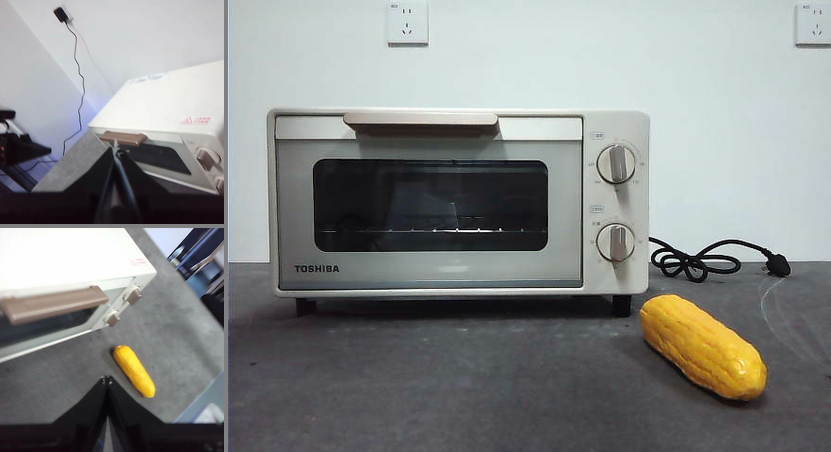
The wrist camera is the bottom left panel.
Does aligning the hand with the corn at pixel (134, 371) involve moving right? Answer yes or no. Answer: Yes.
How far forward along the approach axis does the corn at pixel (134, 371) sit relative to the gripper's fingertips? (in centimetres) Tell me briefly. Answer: About 31 cm, forward only.
